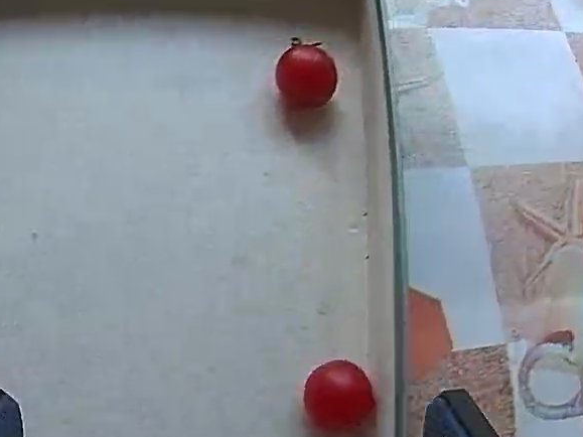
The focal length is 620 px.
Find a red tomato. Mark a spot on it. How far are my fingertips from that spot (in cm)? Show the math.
Where the fingertips would meet: at (220, 391), depth ≈ 13.1 cm
Red tomato: at (307, 76), depth ≈ 20.2 cm
Forward = object depth - fingertip depth = 20.2 - 13.1 = 7.1 cm
Right of the fingertips ≈ 2.9 cm
Down from the fingertips ≈ -8.6 cm
Total distance = √(forward² + right² + down²) = √(7.1² + 2.9² + (-8.6)²) = 11.5 cm
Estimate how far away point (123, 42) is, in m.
0.228
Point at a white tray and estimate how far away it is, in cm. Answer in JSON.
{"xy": [44, 180], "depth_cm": 20.7}
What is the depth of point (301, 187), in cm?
20.4
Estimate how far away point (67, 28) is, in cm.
23.2
